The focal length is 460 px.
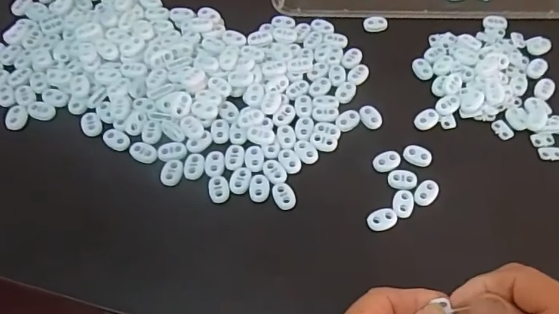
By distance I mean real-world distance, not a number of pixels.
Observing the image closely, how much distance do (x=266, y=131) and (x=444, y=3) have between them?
23.3cm

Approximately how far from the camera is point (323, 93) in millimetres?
404

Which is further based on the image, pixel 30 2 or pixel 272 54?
pixel 30 2

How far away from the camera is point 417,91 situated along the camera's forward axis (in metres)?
0.405

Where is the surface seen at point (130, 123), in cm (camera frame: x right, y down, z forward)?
(-12.2, -2.7, 39.3)

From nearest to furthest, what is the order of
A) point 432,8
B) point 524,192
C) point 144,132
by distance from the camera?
point 524,192 < point 144,132 < point 432,8

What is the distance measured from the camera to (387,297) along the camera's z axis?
0.258 meters

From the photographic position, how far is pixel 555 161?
36.3cm

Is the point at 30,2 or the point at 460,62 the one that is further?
the point at 30,2

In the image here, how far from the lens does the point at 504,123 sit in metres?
0.383

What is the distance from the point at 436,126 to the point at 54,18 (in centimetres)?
36.6

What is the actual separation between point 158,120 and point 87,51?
0.096m

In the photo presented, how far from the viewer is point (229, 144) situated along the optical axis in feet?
1.248

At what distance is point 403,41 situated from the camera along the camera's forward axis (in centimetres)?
43.7

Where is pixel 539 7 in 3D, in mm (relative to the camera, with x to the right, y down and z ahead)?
(258, -148, 452)

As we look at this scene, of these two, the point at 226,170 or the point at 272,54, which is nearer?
the point at 226,170

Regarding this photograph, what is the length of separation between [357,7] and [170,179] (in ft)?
0.811

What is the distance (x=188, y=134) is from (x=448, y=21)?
27.2cm

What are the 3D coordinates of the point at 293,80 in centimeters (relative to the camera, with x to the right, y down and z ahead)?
(1.3, -6.6, 41.0)

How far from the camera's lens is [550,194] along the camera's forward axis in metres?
0.343

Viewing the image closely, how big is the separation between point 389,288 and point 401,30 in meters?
0.274

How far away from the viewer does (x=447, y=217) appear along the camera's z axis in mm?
340

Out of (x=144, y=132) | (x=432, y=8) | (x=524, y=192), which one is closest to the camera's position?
(x=524, y=192)
